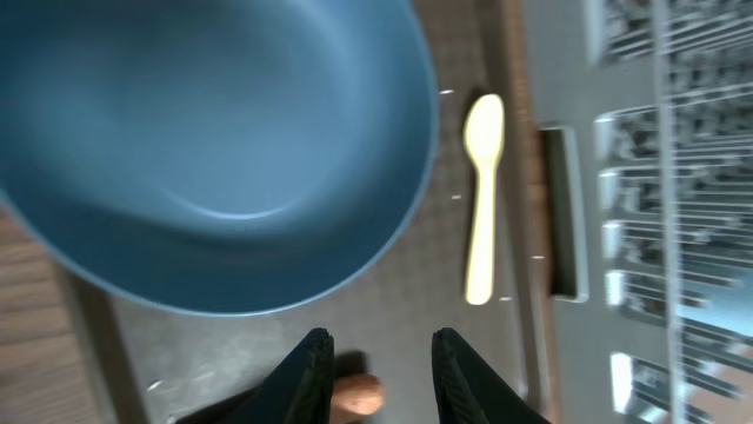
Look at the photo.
In the pointing direction, the distance still to close between the jaws and the yellow spoon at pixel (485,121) is 8.6 in.
The side offset from the fingertips to the dark-blue bowl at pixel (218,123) works out to 3.5 in left.
Relative to the end effector, the yellow spoon falls on the right.
Along where the gripper points, the separation between its tips and the dark-blue bowl is 5.5 in.
